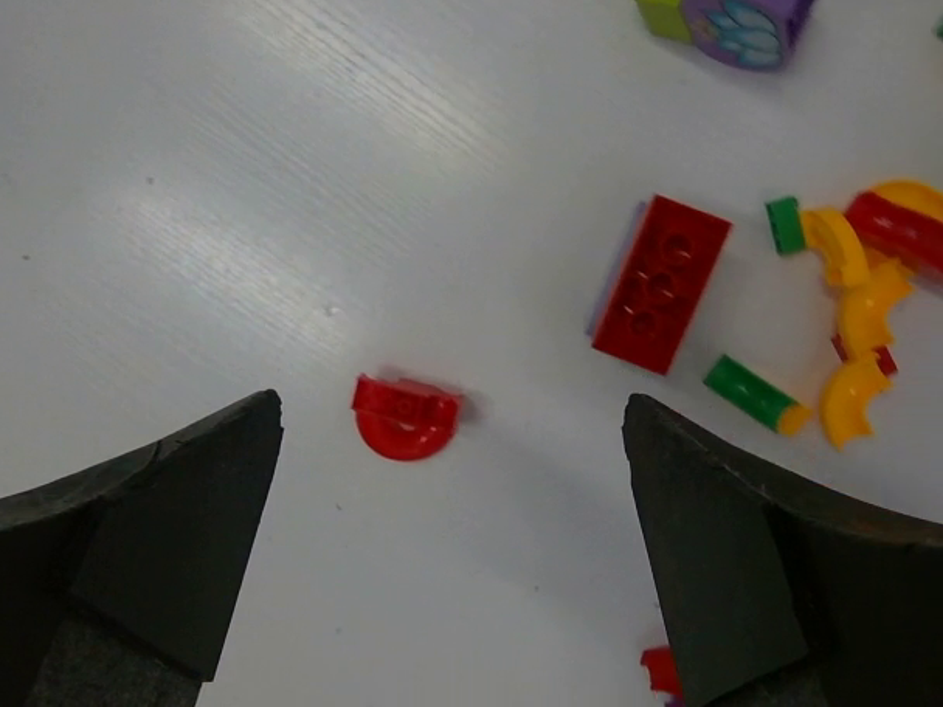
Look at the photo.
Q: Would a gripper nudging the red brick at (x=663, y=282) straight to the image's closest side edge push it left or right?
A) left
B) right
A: B
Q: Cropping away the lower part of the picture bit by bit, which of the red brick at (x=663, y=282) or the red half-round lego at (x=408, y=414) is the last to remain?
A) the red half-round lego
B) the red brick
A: B
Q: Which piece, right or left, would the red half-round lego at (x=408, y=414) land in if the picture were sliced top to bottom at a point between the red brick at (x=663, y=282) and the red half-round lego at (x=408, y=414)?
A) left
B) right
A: A
